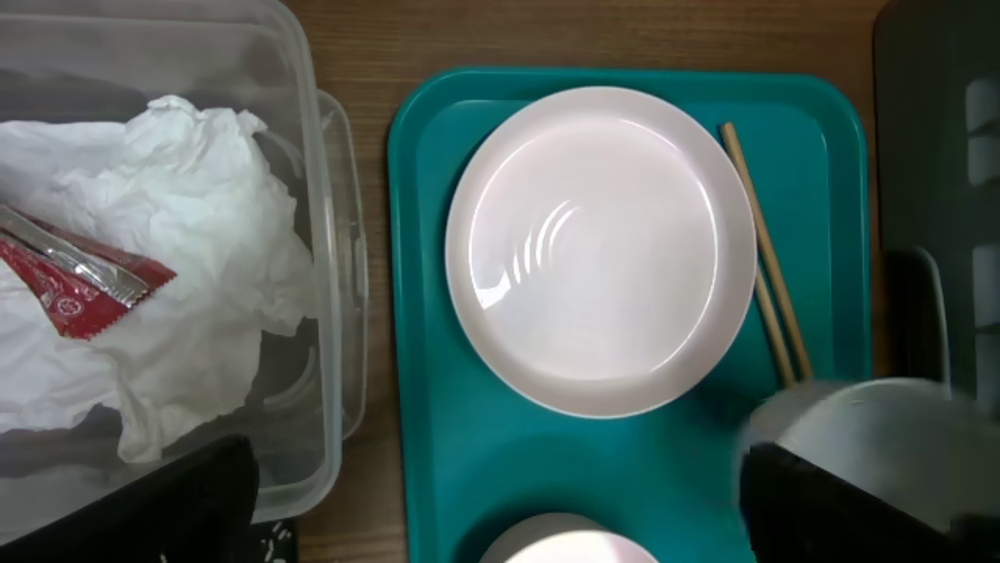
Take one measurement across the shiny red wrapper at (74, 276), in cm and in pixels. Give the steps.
Physical size ≈ 3.9 cm
Endpoints: (56, 327), (88, 238)
Size in pixels = √((88 − 56)² + (327 − 238)²) = 95 px
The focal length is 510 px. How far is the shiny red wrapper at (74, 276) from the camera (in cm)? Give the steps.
Distance from the camera = focal length × physical size / size in pixels = 510 × 3.9 / 95 = 20.9 cm
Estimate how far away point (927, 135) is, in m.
0.316
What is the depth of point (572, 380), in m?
0.301
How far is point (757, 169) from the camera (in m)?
0.329
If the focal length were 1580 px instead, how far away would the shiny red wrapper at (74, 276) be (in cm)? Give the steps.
Distance from the camera = focal length × physical size / size in pixels = 1580 × 3.9 / 95 = 64.9 cm
